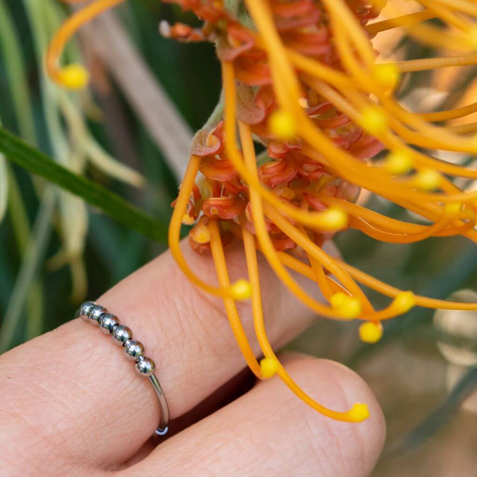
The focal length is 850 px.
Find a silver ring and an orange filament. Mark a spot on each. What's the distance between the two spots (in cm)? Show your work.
Silver ring: pixel (130, 352), depth ≈ 11.3 cm
Orange filament: pixel (269, 352), depth ≈ 9.9 cm
Gap across the image ≈ 1.8 cm
Depth gap = 11.3 - 9.9 = 1.4 cm
Total distance = √(gap across the image² + depth gap²) = √(1.8² + 1.4²) = 2.3 cm
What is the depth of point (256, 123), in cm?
9.7
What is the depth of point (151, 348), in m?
0.116
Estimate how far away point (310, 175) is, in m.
0.104
